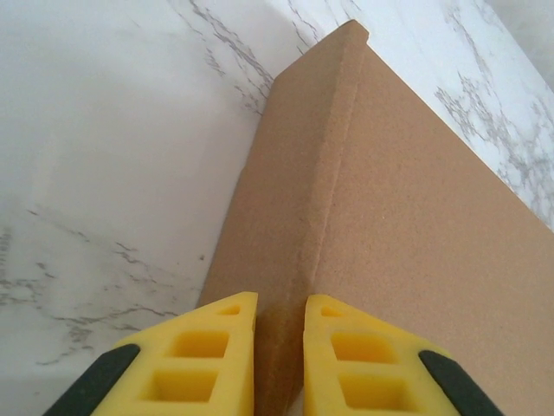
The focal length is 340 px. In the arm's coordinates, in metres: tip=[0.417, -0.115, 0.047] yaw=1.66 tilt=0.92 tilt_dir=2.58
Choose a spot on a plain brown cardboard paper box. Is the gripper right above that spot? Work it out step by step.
Plain brown cardboard paper box: pixel (364, 205)
Spot straight below the gripper: (211, 300)
Error right in the image ≈ 0.031 m
Error up in the image ≈ 0.032 m
Image right, in the arm's axes = (cos(yaw), sin(yaw)) = (cos(1.66), sin(1.66)) = (-0.089, 0.996)
Image up, in the arm's axes = (-sin(yaw), cos(yaw)) = (-0.996, -0.089)
Move = error right × image right + error up × image up = 0.031 × (-0.089, 0.996) + 0.032 × (-0.996, -0.089) = (-0.035, 0.028) m
Target = tip + move = (0.417, -0.115) + (-0.035, 0.028) = (0.382, -0.087) m
Length of the move = √((-0.035)² + 0.028²) = 0.045 m
Lined up (within 0.02 m)? 0.045 ≥ 0.02, so no
